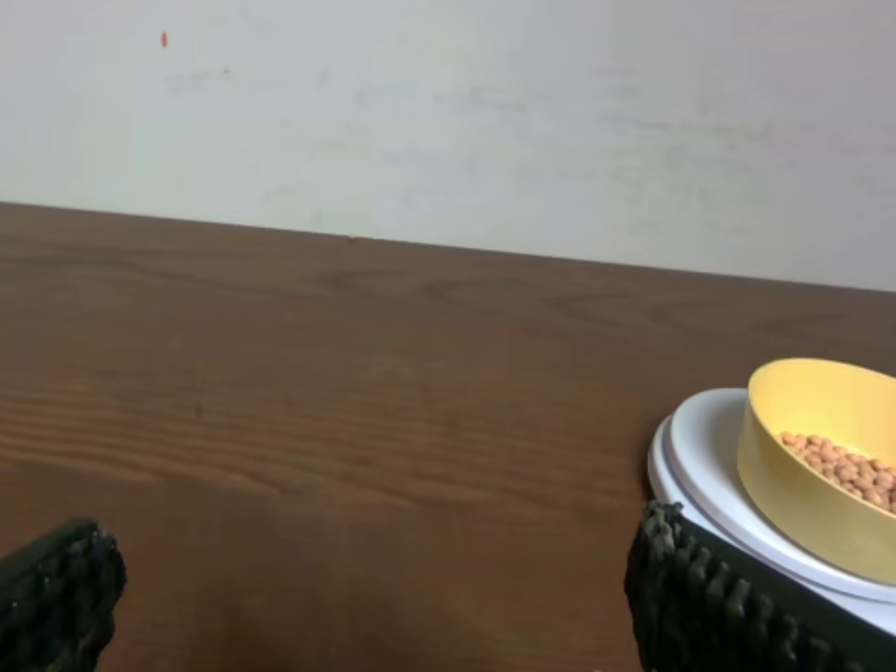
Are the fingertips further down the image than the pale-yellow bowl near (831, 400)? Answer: yes
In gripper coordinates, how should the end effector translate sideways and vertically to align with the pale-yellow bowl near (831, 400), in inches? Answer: 9.7 inches to the right and 4.0 inches down
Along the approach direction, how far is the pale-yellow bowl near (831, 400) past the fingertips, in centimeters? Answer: about 20.6 centimeters
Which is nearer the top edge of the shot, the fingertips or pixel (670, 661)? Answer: the fingertips
